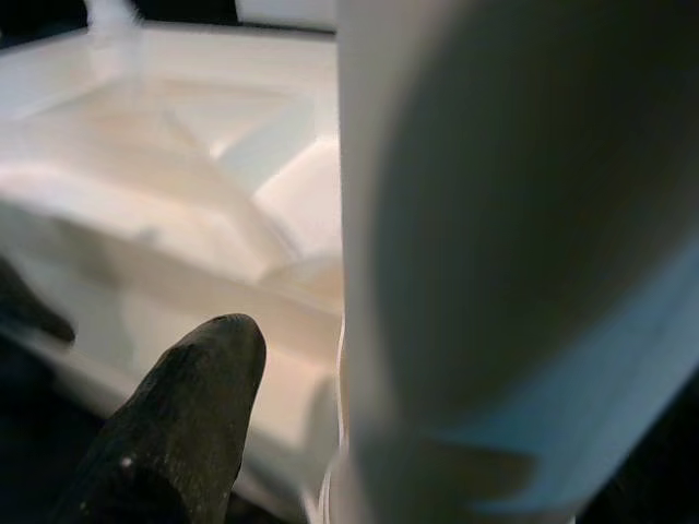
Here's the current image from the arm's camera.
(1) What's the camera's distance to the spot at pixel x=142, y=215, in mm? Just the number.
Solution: 278
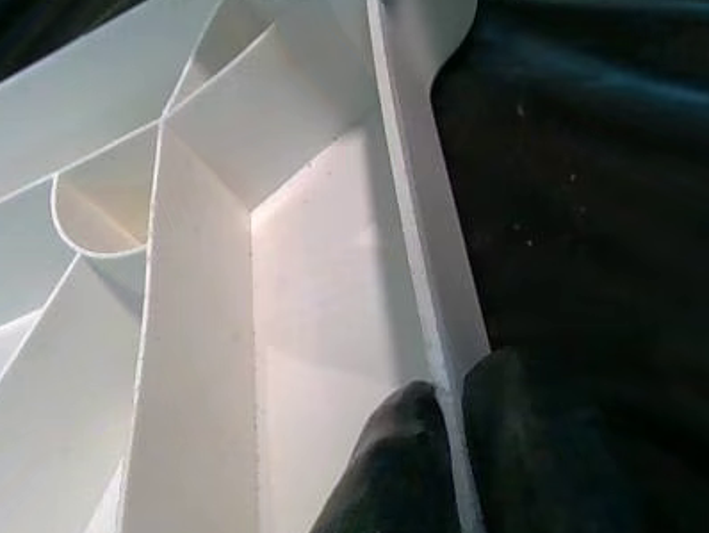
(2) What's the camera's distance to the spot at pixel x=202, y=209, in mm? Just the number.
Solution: 177
